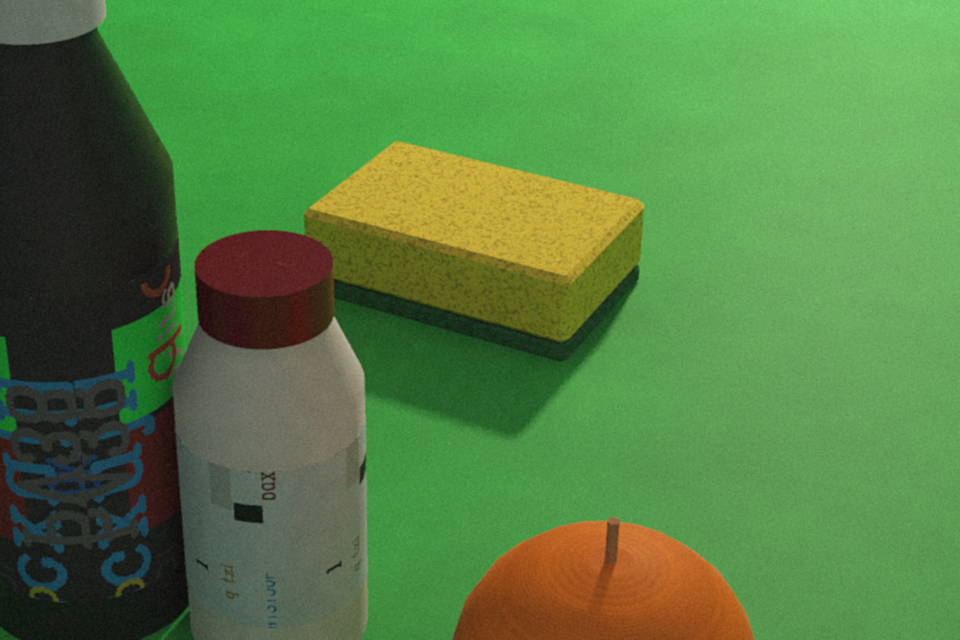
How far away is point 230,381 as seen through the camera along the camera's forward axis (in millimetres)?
403

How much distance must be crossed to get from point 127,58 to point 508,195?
23.0 centimetres

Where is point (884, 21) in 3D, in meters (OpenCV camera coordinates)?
(0.173, -0.128, 0.802)

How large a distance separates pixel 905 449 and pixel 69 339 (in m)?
0.243

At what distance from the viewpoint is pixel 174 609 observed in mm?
454

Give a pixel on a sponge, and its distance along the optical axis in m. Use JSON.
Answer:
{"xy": [479, 248], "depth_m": 0.560}

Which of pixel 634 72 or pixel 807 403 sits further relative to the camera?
pixel 634 72

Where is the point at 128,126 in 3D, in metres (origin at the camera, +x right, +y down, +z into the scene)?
(-0.075, -0.041, 0.397)

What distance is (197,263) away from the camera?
405 millimetres

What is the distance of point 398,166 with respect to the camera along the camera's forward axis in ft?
1.990

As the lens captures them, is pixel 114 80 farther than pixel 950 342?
No

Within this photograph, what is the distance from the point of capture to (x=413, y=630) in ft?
1.490

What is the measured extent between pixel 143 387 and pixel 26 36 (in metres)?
0.084

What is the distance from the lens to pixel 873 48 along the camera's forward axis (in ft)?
2.546

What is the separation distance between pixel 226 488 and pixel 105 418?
0.031m

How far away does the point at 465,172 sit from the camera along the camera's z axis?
1.981 feet

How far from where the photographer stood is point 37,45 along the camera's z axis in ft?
1.251
